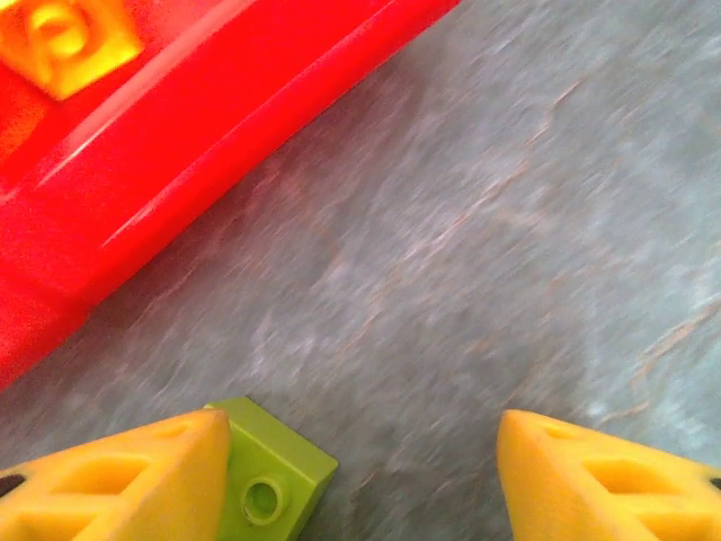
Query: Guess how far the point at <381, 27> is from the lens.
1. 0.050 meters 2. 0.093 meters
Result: 2.
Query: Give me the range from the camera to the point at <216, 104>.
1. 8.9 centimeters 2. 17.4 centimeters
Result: 1.
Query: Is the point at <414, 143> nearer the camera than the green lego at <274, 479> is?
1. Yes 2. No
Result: 2.
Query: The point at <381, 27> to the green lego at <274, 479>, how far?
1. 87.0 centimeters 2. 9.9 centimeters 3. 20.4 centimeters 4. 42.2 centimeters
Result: 2.
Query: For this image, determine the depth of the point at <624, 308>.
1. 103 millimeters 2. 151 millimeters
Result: 1.
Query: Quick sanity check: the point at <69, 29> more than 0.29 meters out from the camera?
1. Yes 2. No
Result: 2.
